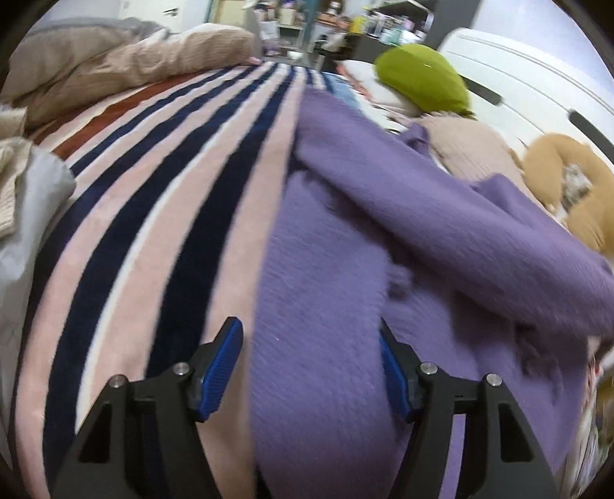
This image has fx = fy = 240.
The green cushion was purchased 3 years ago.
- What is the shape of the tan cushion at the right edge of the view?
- The tan cushion is curved, with an opening in its middle like a ring or a horseshoe.
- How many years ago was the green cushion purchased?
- The green cushion was purchased 3 years ago.
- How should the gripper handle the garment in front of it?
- Pinch the fabric gently and lift slowly.
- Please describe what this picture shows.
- A gripper with black and blue fingers is positioned over a purple garment lying on a striped bed, with pillows and cushions around it and a blurred room in the background.
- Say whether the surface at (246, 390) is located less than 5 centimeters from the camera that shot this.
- No.
